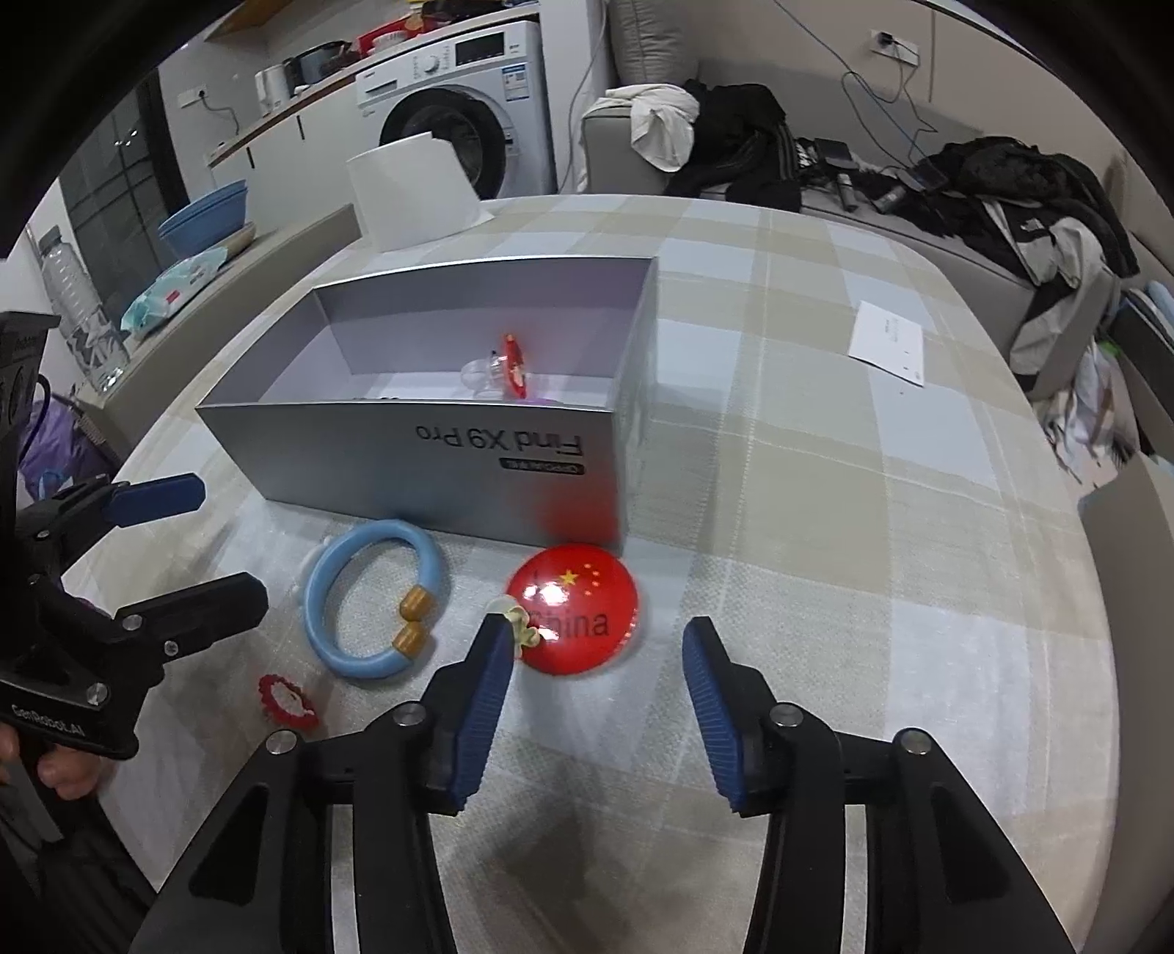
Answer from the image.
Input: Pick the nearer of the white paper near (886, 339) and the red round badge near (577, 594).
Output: The nearer one is the red round badge.
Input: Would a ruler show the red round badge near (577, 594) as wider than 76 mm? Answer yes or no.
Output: no
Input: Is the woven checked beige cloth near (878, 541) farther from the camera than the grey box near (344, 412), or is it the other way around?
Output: That's the woven checked beige cloth.
